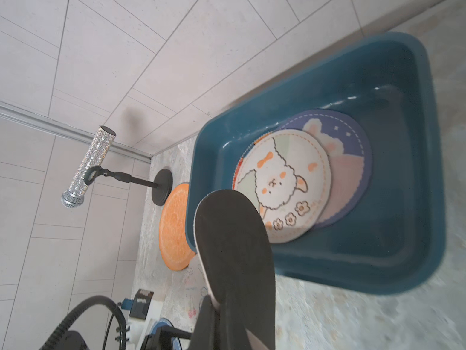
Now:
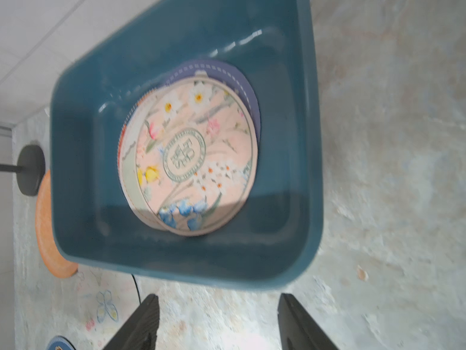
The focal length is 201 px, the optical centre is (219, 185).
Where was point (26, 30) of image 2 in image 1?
[187, 96]
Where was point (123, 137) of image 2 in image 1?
[240, 166]
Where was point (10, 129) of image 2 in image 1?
[150, 158]
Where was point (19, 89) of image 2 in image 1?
[167, 131]
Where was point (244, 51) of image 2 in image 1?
[357, 103]
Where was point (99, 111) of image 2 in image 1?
[223, 147]
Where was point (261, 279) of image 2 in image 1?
[378, 284]
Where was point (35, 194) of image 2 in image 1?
[162, 204]
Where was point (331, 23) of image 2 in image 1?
[451, 77]
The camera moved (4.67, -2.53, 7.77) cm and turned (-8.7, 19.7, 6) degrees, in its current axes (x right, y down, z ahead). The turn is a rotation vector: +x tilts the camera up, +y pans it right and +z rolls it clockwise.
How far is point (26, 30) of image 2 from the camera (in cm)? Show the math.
Match in image 1: (187, 96)
Lens distortion: small, but non-square pixels can throw off triangulation
Estimated depth ≈ 30.4 cm
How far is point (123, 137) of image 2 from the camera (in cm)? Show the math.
Match in image 1: (240, 166)
Lens distortion: small
With the camera's turn undone = (240, 166) rotated by (8.7, -19.7, -6) degrees = (166, 135)
Disparity in x = 166 - 123 = 43 px
Pixels from centre = 166 - 219 = -53 px
Depth = (focal length * move right - pixels from centre * move ahead) / disparity = (201 * 4.67 - (-53) * 7.77) / 43 = (938.67 - (-411.81)) / 43 = 1350.48 / 43 = 31.4 cm
